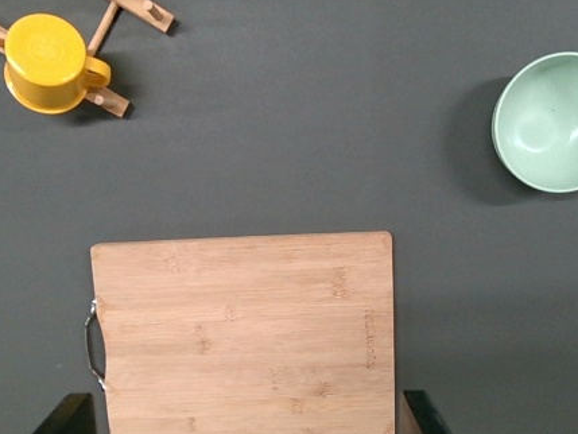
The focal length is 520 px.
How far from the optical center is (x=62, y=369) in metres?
0.603

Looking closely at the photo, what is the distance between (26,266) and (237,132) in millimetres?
287

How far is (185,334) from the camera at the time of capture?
0.587m

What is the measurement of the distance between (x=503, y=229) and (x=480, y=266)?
0.154 ft

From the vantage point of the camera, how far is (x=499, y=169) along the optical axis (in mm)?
569

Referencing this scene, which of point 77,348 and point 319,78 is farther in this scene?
point 77,348

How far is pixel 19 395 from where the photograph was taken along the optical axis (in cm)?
60.8

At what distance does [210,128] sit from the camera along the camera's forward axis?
0.571 metres

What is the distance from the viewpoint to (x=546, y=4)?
21.70 inches

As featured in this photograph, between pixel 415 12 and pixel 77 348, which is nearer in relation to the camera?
pixel 415 12

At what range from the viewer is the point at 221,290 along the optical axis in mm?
579

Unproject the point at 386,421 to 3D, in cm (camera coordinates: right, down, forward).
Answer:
(11.1, 23.3, 59.0)

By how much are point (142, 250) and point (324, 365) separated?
24.1 centimetres

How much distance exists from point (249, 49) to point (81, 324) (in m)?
0.364

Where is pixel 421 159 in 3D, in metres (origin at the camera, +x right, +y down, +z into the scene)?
(0.143, -0.062, 0.570)

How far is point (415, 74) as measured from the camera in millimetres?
561

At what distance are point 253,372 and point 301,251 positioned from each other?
0.150 metres

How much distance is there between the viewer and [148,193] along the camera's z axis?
57.9cm

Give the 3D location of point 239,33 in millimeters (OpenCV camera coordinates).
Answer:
(-53, -196, 559)

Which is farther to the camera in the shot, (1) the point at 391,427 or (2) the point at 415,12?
(1) the point at 391,427

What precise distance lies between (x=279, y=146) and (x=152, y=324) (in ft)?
0.804
